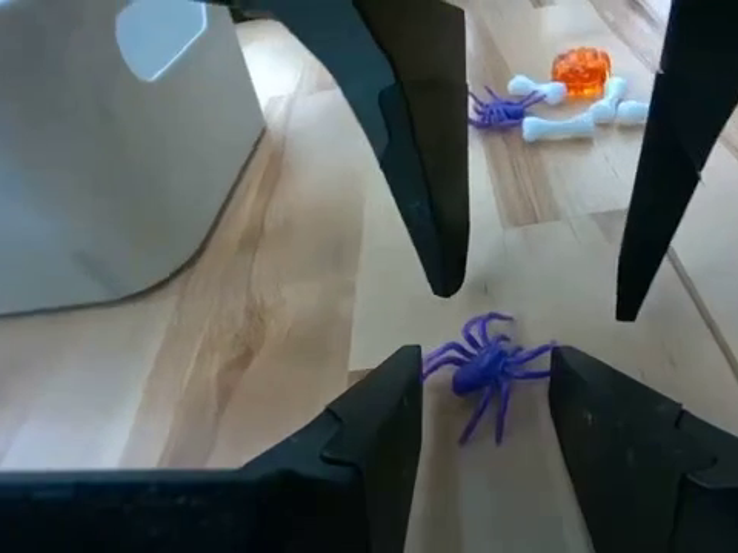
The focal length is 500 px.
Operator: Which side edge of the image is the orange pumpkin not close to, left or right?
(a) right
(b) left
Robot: b
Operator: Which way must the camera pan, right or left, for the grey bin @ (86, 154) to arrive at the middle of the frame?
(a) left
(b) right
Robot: a
